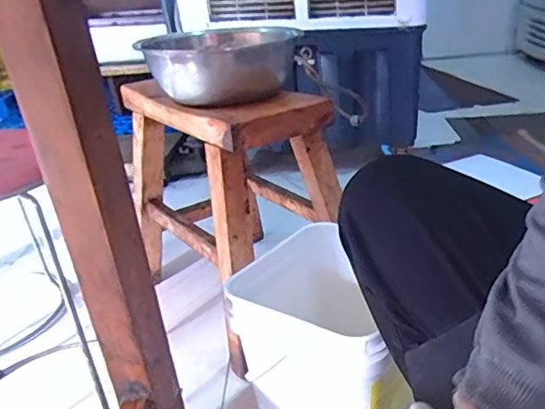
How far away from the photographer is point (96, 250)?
0.552 m

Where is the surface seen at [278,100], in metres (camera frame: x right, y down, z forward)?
(0.014, -0.172, 0.885)

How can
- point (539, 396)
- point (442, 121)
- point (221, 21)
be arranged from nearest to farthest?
point (539, 396), point (221, 21), point (442, 121)

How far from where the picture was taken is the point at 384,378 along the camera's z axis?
615 millimetres

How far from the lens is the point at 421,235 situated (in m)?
0.497

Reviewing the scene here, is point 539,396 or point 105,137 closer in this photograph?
point 539,396

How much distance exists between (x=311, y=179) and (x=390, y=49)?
2.336 ft

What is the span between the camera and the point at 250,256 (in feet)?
2.880

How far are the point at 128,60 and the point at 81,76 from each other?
1.829m

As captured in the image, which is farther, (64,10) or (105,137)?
(105,137)

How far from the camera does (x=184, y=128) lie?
3.044ft

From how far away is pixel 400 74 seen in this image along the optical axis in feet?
5.042

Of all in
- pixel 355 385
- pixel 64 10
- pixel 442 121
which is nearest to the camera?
pixel 64 10

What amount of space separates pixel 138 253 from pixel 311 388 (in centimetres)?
28.0

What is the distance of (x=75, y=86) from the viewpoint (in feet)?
1.678

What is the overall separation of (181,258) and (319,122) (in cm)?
62.6

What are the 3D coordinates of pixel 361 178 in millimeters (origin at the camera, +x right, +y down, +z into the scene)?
(94, -26, 531)

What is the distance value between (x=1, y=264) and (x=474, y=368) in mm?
1304

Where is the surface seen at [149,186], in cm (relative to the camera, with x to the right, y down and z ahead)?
(-24.9, -3.4, 113.3)

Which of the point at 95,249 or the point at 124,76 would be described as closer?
the point at 95,249

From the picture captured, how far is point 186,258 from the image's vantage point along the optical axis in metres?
1.344

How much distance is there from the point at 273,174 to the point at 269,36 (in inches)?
29.14

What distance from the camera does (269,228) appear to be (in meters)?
1.374
